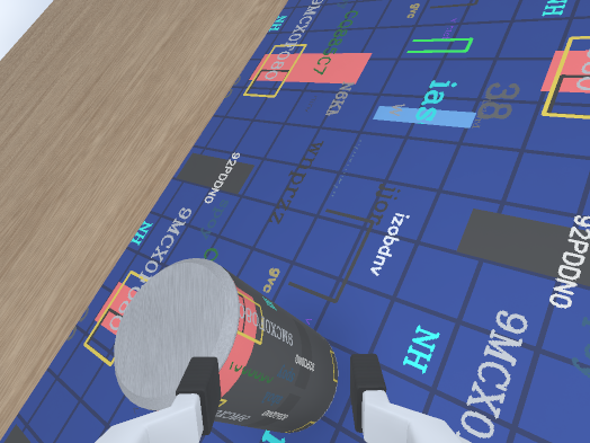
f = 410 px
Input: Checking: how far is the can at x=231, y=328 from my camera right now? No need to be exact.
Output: 16 cm
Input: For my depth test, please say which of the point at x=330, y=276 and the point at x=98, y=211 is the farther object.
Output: the point at x=98, y=211
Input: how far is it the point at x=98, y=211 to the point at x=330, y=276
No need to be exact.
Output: 185 cm
